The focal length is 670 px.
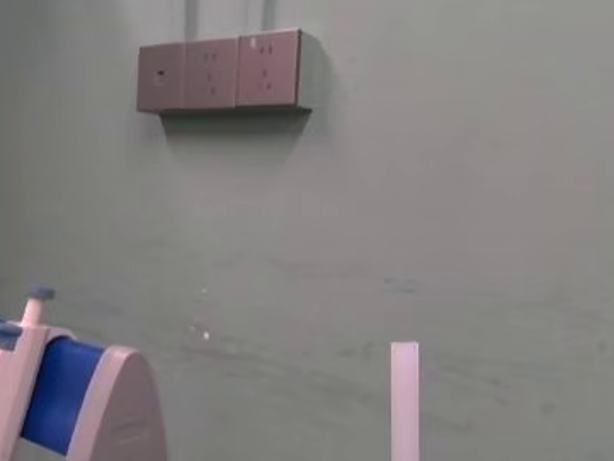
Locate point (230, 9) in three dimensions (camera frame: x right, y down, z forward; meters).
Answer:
(-0.096, -0.283, 0.878)

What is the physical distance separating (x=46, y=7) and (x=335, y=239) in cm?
64.8

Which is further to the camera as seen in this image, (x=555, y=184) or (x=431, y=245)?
(x=431, y=245)

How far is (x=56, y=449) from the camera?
17.13 inches

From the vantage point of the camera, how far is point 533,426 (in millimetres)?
643

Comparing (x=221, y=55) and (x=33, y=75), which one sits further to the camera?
(x=33, y=75)

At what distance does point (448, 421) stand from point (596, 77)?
0.38 meters

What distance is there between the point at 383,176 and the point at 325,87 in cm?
13.2

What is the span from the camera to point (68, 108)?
1.06 metres

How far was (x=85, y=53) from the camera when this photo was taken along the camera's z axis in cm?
103.7

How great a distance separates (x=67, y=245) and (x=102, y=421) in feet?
2.29

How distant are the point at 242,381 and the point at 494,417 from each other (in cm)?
33.2

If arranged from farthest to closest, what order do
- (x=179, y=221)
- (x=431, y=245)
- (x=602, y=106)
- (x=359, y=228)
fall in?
(x=179, y=221) > (x=359, y=228) > (x=431, y=245) > (x=602, y=106)

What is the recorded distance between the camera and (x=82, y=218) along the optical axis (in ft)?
3.40

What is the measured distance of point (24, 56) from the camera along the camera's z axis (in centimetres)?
112.5

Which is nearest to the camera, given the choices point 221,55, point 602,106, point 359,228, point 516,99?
point 602,106

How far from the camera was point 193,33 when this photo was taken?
914mm

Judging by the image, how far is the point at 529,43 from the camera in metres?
0.66

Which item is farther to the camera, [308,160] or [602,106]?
[308,160]

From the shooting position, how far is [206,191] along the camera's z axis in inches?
35.27

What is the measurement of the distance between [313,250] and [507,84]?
0.29 meters

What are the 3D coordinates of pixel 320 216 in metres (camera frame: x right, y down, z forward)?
(0.017, -0.016, 0.792)

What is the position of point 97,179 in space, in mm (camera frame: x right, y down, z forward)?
(-306, -74, 1018)
